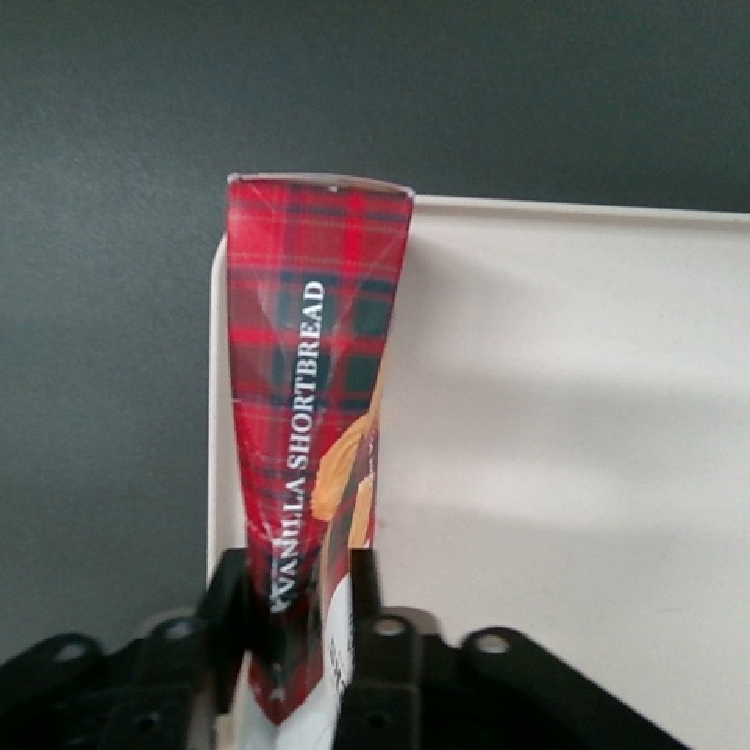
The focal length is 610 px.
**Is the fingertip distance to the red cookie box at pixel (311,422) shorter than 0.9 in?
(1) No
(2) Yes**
(1) No

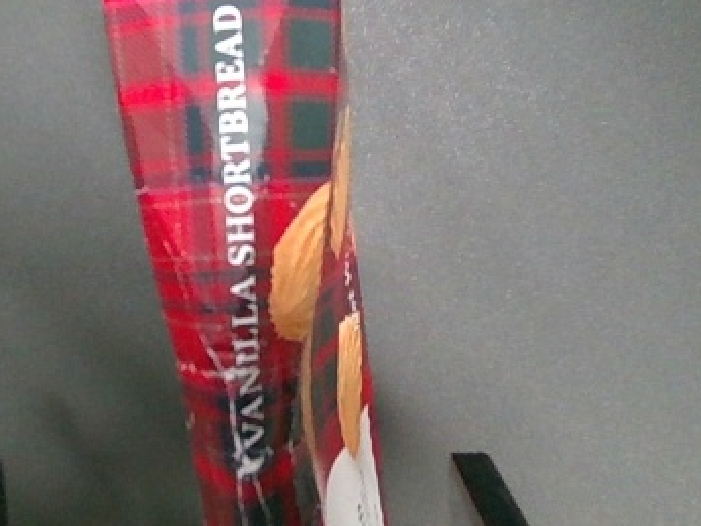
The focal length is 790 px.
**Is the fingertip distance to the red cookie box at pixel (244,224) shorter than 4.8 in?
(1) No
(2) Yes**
(2) Yes

